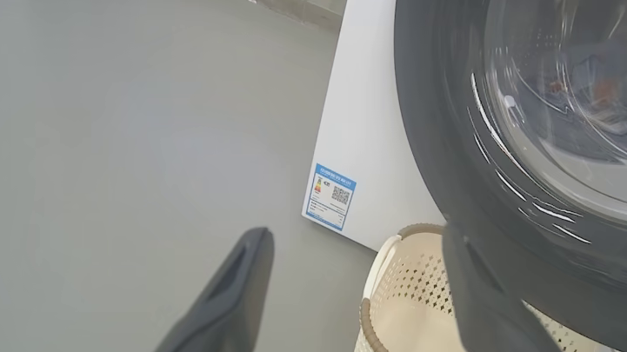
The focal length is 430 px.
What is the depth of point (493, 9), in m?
0.39
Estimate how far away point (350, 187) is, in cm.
58.1
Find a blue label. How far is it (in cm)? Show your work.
Position in the image: (331, 196)
Opposite edges: (309, 192), (349, 204)
Span in pixels = √((349 - 309)² + (204 - 192)²) = 42 px
Physical span ≈ 6.2 cm
Distance from the camera = focal length · physical span / span in pixels = 430 · 6.2 / 42 = 63.5 cm
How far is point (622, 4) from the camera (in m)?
0.39
